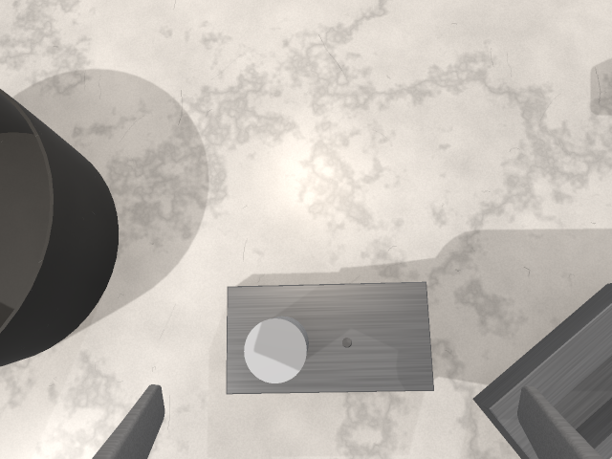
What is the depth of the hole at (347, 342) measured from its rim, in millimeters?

Approximately 3 mm

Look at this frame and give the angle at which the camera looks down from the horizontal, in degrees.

Approximately 80 deg

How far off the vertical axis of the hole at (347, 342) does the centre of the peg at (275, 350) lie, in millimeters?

Approximately 29 mm

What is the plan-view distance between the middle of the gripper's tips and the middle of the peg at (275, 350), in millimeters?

Approximately 24 mm

